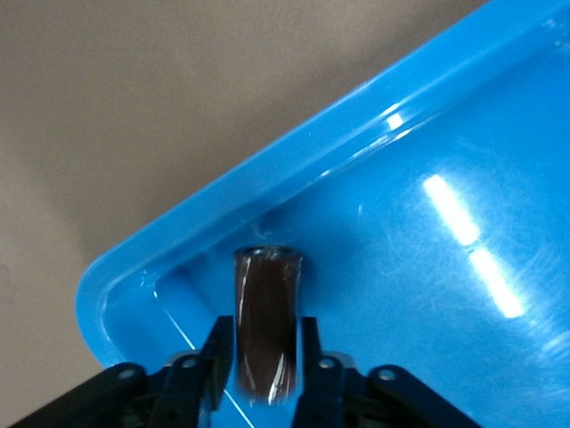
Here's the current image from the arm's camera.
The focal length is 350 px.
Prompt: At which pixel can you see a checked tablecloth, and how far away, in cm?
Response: I can't tell, because I don't see any checked tablecloth.

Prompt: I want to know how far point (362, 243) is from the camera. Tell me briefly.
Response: Relative to the camera, point (362, 243) sits at a depth of 15.6cm.

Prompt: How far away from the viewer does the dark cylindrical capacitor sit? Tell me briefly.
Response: The distance between the lens and the dark cylindrical capacitor is 14.4cm.

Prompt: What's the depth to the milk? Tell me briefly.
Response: I'd need a view that shows the milk, and this one doesn't.

